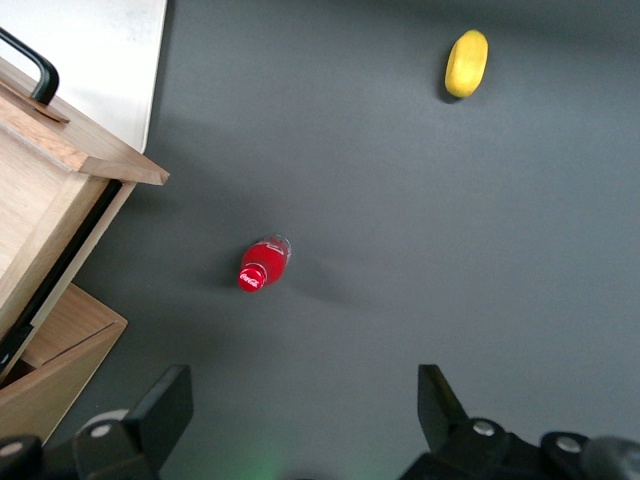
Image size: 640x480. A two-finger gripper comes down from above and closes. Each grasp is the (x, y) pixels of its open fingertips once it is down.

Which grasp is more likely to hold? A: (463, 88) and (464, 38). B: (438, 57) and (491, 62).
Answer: B

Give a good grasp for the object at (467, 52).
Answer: [[441, 58], [486, 69]]

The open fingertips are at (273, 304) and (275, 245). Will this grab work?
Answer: No

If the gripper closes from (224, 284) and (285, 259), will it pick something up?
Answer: Yes

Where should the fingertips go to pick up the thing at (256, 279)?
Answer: [[229, 283], [284, 276]]

